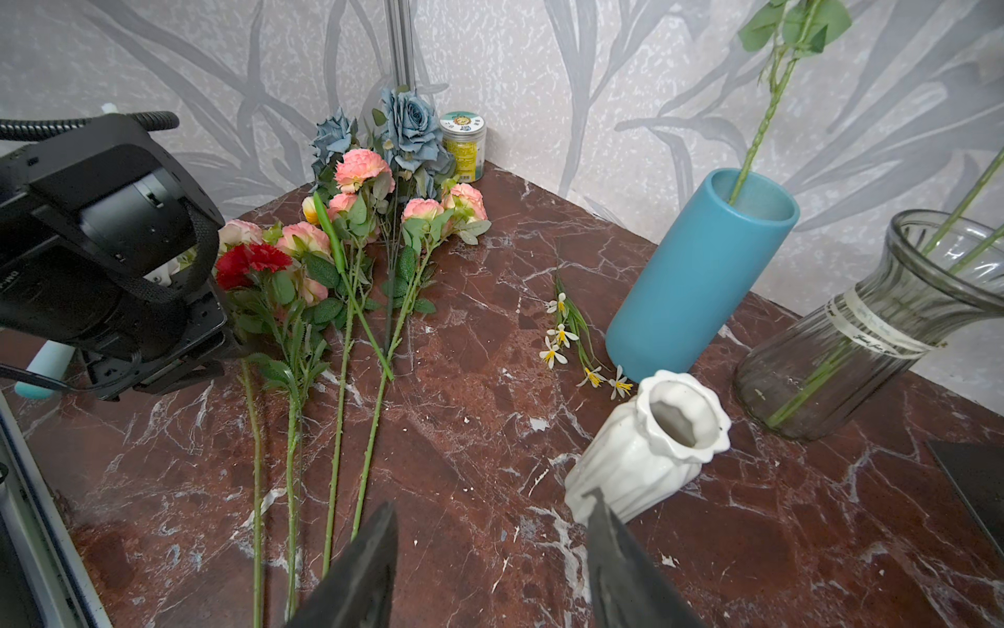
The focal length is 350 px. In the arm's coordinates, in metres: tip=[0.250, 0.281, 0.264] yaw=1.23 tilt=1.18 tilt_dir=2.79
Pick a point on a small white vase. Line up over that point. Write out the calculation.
Small white vase: pixel (649, 440)
Going straight down, the gripper lands at: (483, 605)
Offset right in the picture ≈ 0.091 m
Offset up in the picture ≈ 0.060 m
Picture right, in the arm's axes = (cos(yaw), sin(yaw)) = (cos(1.23), sin(1.23)) = (0.334, 0.942)
Picture up, in the arm's axes = (-sin(yaw), cos(yaw)) = (-0.942, 0.334)
Move = offset right · picture right + offset up · picture up = 0.091 · (0.334, 0.942) + 0.060 · (-0.942, 0.334) = (-0.026, 0.106) m
Target = tip + move = (0.250, 0.281) + (-0.026, 0.106) = (0.224, 0.387) m
Distance to move = √((-0.026)² + 0.106²) = 0.109 m
Lined up before moving (within 0.02 m)? 0.109 ≥ 0.02, so no
